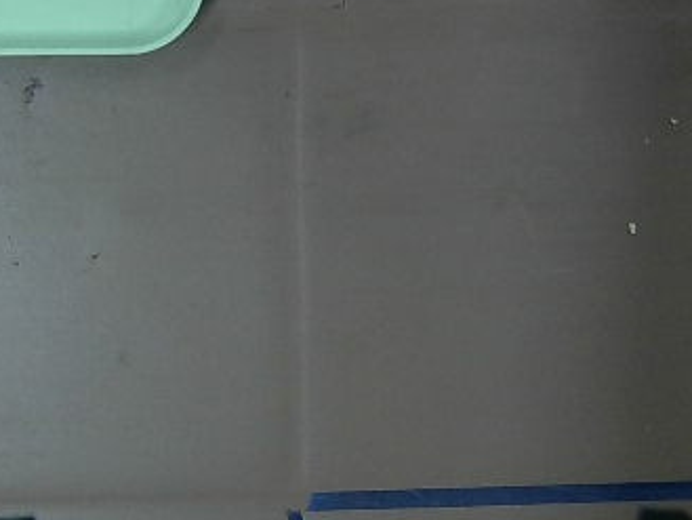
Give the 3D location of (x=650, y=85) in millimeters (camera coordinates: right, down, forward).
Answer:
(140, -81, 455)

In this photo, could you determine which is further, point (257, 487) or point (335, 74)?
point (257, 487)

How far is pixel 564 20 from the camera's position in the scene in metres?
0.443

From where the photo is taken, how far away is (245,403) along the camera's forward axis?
0.480 m

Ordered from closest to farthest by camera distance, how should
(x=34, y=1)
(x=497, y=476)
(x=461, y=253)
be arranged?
(x=34, y=1)
(x=461, y=253)
(x=497, y=476)

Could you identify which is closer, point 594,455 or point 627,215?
point 627,215

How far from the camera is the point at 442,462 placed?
499mm

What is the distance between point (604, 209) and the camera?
1.541 feet

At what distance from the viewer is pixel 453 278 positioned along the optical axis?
47.2 cm

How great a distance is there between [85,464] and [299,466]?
106mm

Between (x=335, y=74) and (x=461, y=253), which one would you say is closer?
(x=335, y=74)

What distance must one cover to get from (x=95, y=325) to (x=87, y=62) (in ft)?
0.412

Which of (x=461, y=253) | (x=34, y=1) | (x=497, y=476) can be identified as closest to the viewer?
(x=34, y=1)

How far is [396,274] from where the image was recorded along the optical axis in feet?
1.540

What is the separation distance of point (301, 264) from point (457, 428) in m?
0.115

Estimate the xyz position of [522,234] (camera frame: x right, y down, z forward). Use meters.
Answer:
(0.083, -0.012, 0.469)

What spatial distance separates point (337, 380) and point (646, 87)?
0.200 meters

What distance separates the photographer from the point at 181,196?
17.67 inches

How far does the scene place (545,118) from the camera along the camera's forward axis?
1.492ft

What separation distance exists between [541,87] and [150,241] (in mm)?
195

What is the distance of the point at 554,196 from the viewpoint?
0.466m

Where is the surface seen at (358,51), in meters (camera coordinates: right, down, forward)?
(0.006, -0.095, 0.438)

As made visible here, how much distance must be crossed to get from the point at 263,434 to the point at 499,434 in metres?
0.116
